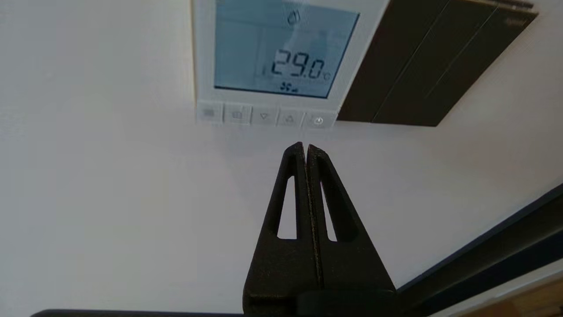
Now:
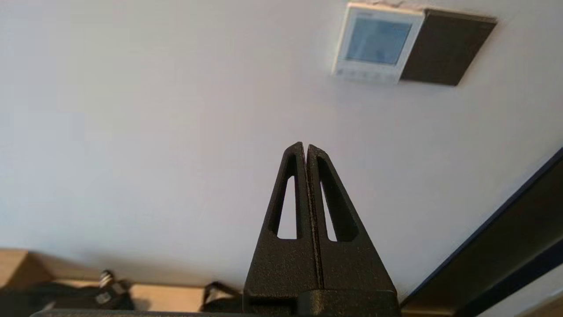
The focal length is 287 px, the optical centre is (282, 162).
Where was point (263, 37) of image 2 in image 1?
out of view
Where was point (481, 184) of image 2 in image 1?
[447, 229]
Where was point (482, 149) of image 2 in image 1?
[456, 197]
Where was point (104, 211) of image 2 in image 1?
out of view
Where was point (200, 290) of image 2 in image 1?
out of view
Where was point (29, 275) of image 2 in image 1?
out of view
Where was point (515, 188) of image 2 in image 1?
[485, 229]
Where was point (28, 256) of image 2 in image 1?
out of view
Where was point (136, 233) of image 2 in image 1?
out of view
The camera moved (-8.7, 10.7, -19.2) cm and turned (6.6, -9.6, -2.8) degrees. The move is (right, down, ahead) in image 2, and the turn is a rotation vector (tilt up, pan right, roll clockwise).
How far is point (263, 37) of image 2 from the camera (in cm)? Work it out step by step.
Same point in image 1: out of view, so can't triangulate
Depth by eye ≈ 34.2 cm
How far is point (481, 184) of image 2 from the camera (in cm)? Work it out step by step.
Same point in image 1: (447, 229)
Lens distortion: small
Corrected for the turn = (447, 229) rotated by (-6.6, 9.6, 2.8) degrees = (522, 287)
Parallax in y = 287 - 184 = 103 px
Pixels from centre = 287 - 162 = 125 px
Depth = (focal length × move down - pixels from centre × move ahead) / parallax = (287 × 10.7 - 125 × (-19.2)) / 103 = (3070.9 - (-2400)) / 103 = 5470.9 / 103 = 53.1 cm
